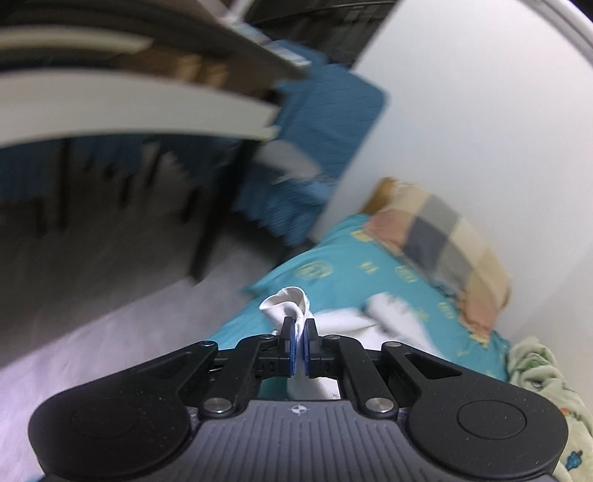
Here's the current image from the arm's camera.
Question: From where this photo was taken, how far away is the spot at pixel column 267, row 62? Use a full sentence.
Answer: In camera coordinates, the spot at pixel column 267, row 62 has a depth of 49.3 centimetres.

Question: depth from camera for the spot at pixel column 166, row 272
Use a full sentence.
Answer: The z-distance from the camera to the spot at pixel column 166, row 272 is 90.7 centimetres.

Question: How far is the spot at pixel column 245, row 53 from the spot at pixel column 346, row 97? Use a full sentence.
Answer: Measured point to point, the spot at pixel column 245, row 53 and the spot at pixel column 346, row 97 are 85.7 centimetres apart.

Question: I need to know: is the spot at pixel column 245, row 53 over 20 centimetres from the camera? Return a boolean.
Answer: true

